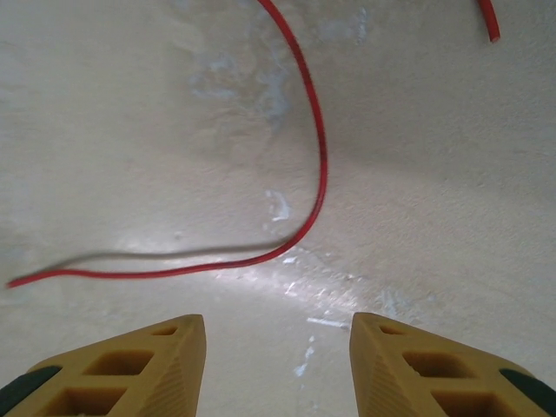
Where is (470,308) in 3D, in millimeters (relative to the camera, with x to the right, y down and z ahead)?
(91, 48, 159)

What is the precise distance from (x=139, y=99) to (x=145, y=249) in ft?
0.224

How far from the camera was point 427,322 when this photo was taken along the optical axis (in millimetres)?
162

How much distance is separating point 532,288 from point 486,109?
0.085 metres

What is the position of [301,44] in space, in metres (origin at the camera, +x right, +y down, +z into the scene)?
(0.010, -0.063, 0.132)

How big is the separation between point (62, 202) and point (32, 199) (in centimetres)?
1.5

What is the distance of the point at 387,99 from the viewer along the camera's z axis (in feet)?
0.444

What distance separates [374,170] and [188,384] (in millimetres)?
105

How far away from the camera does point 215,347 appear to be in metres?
0.175

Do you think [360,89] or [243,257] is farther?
[243,257]

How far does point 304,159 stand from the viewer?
14.4 cm

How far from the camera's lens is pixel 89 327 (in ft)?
0.581

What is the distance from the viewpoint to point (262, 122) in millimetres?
141

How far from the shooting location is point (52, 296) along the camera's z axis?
0.173 meters

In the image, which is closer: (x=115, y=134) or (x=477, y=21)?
(x=477, y=21)

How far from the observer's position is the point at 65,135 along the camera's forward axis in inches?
5.85

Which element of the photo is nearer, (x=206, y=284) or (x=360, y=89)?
(x=360, y=89)

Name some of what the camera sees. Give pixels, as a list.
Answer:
- cable (323, 165)
